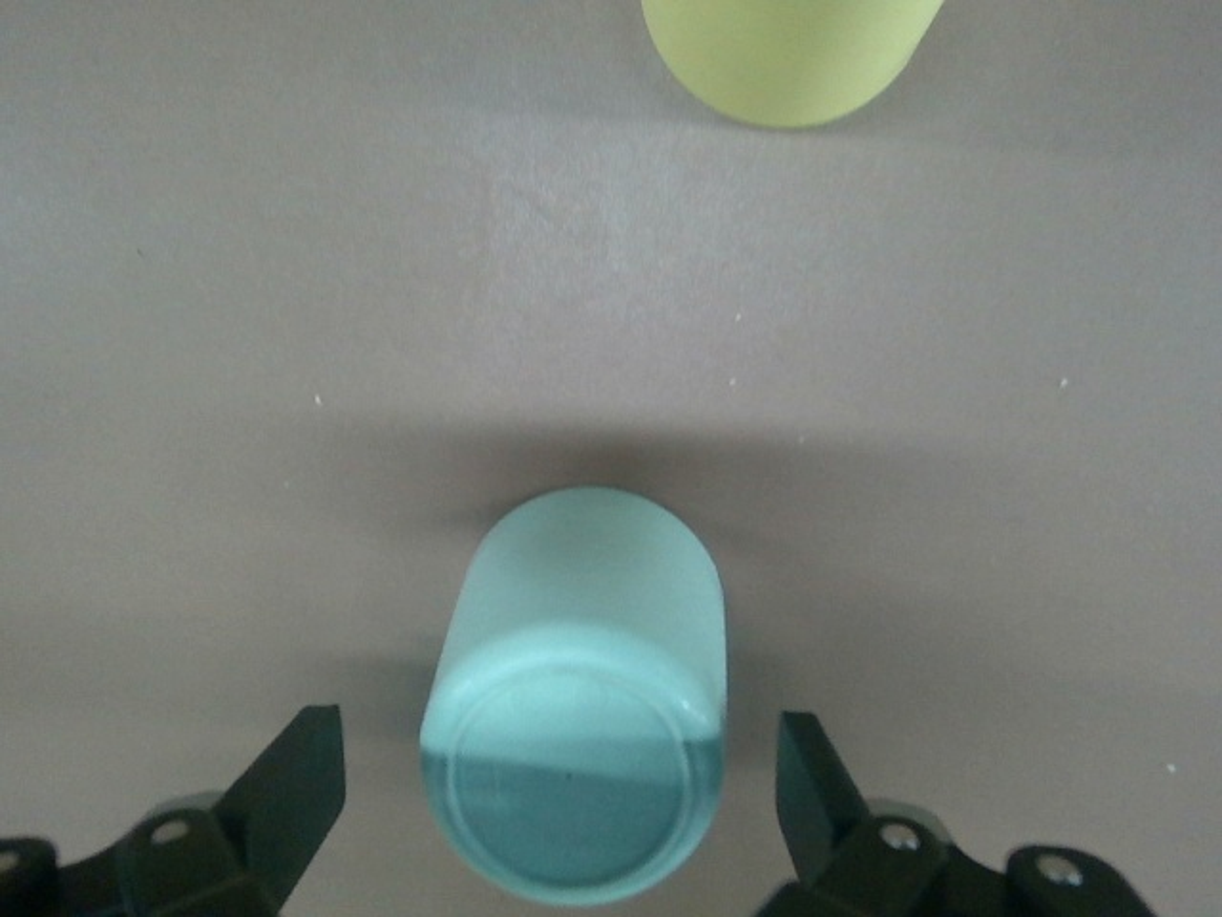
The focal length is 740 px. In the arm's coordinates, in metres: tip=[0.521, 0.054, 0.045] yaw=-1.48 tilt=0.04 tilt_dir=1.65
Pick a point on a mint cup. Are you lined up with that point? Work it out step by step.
Mint cup: pixel (577, 707)
Where the gripper would land: (567, 730)
Error right in the picture ≈ 0.006 m
Error up in the picture ≈ 0.023 m
Picture right, in the arm's axes = (cos(yaw), sin(yaw)) = (cos(-1.48), sin(-1.48)) = (0.091, -0.996)
Picture up, in the arm's axes = (-sin(yaw), cos(yaw)) = (0.996, 0.091)
Move = error right * picture right + error up * picture up = 0.006 * (0.091, -0.996) + 0.023 * (0.996, 0.091) = (0.023, -0.004) m
New position = tip + move = (0.521, 0.054) + (0.023, -0.004) = (0.544, 0.050) m
Distance to move = sqrt(0.023^2 + (-0.004)^2) = 0.023 m
Lined up (within 0.02 m)? 0.023 >= 0.02, so no
